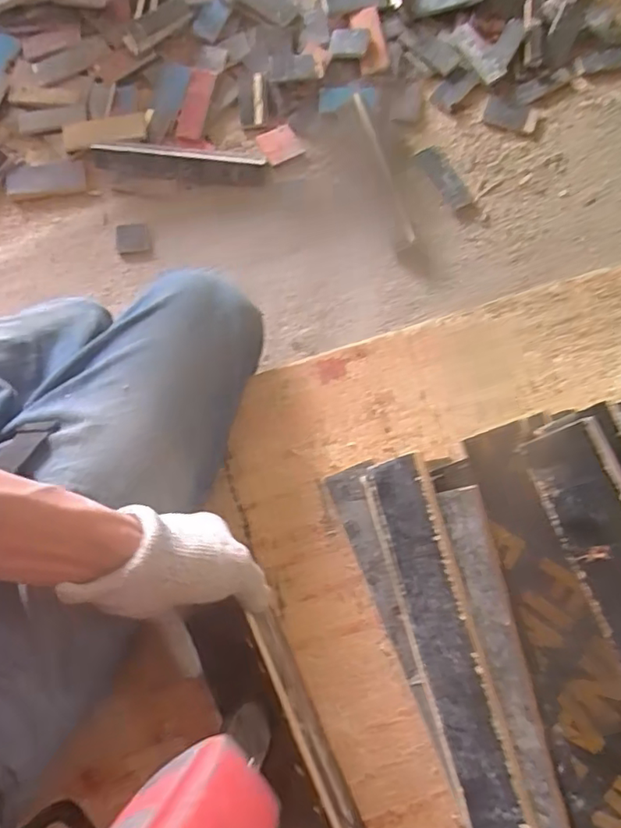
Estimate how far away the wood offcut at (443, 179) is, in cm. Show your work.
Edges: (422, 149), (466, 207)
Physical size ≈ 16.0 cm
Size in pixels = sqrt((466 - 422)^2 + (207 - 149)^2) = 73 px
Focal length ≈ 570 px
Distance from the camera = focal length * physical size / size in pixels = 570 * 16.0 / 73 = 124.9 cm
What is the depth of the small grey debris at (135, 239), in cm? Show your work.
Edges: (115, 239), (152, 239)
Physical size ≈ 8.4 cm
Size in pixels = 152 - 115 = 37 px
Distance from the camera = focal length * physical size / size in pixels = 570 * 8.4 / 37 = 129.4 cm
